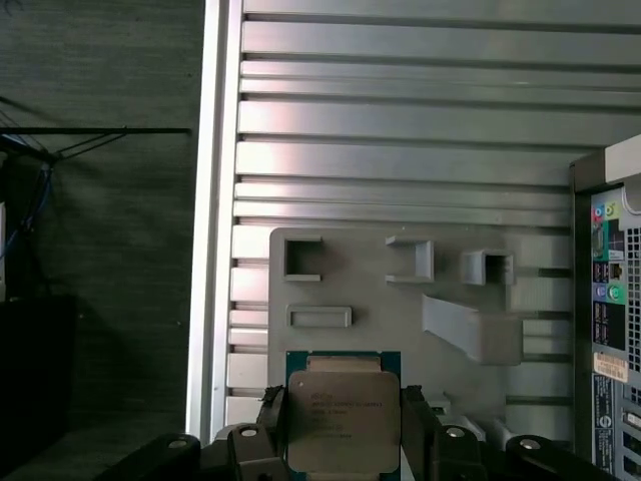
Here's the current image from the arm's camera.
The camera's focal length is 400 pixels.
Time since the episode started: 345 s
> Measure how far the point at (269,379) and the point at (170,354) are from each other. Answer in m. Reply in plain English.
Roughly 0.94 m.
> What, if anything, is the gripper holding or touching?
The gripper is holding a computer processor with a metal lid and a green edge.
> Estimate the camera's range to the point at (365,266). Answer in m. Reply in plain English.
I'd say 0.37 m.
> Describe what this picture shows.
A black gripper holds a computer processor over a grey fixture tray on a ridged metal table, with the port side of a computer at the right and a dark floor at the left.
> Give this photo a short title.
Robot gripper above a metal workbench
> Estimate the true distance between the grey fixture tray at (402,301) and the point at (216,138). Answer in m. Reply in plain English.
It's about 0.23 m.
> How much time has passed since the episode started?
345 s
